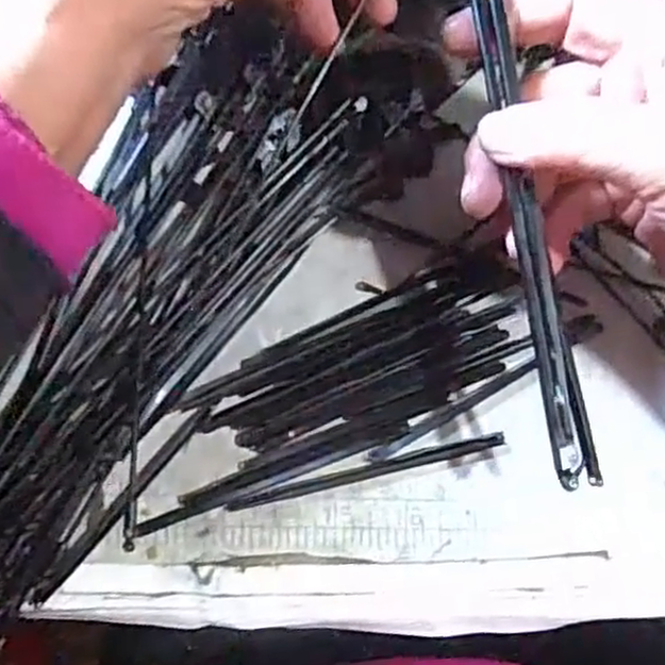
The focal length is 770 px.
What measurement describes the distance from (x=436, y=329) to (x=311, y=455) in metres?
0.065

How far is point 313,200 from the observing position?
0.289 m

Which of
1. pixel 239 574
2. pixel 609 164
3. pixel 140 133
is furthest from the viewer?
pixel 140 133

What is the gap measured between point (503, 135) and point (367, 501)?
12.7cm

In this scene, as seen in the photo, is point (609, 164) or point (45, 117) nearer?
point (45, 117)

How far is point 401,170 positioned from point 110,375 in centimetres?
12.7

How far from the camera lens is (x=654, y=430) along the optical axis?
0.921 feet

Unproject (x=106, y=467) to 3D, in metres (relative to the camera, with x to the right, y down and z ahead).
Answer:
(-0.077, 0.047, 0.265)

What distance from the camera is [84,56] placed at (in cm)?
19.2

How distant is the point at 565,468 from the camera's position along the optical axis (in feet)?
0.772

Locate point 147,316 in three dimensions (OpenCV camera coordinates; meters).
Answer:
(-0.064, -0.005, 0.274)

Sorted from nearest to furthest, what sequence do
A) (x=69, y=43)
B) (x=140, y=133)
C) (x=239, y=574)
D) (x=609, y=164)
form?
(x=69, y=43) → (x=609, y=164) → (x=239, y=574) → (x=140, y=133)

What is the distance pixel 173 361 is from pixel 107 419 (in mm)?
30

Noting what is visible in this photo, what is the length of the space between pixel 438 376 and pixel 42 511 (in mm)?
144

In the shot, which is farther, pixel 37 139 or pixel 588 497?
pixel 588 497

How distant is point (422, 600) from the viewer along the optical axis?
26.1cm

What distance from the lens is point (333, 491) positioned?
0.268m

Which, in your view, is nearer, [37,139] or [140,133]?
[37,139]

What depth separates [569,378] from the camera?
0.238 m

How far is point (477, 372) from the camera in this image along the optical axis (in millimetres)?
280

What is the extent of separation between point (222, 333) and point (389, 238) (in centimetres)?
7.0

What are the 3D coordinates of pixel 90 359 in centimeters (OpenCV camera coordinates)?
(-8.2, 1.0, 27.1)

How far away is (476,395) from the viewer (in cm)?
27.8
